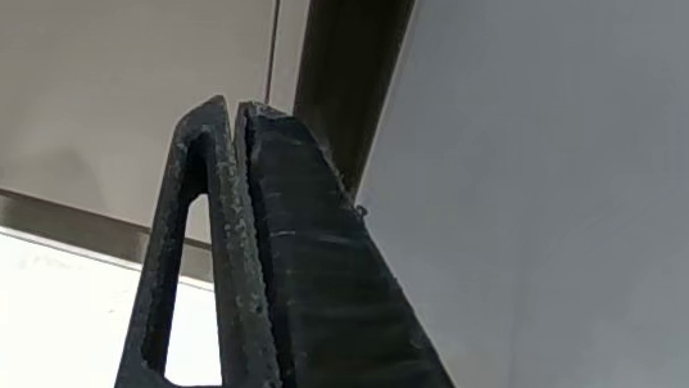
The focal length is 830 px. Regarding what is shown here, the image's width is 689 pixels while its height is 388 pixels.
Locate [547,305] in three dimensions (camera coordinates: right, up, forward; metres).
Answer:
(0.123, -0.070, 0.559)

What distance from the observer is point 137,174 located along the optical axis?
69.3cm

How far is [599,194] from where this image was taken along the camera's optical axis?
1.478 ft

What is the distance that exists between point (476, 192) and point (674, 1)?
160mm

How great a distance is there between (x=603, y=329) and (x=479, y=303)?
77 mm

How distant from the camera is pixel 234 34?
514 millimetres

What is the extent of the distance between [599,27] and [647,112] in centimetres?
5.7

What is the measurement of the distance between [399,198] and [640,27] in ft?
0.580

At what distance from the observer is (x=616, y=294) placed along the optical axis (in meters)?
0.532

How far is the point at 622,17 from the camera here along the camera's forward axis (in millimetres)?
348

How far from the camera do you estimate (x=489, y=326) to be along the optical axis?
0.607 meters

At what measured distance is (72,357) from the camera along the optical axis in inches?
33.04

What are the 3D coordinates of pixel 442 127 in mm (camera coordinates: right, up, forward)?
(45, 33, 429)

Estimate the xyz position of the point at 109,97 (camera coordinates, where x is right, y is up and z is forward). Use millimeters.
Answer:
(-180, 73, 605)

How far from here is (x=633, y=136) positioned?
408 mm

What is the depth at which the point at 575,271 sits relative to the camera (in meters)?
0.519
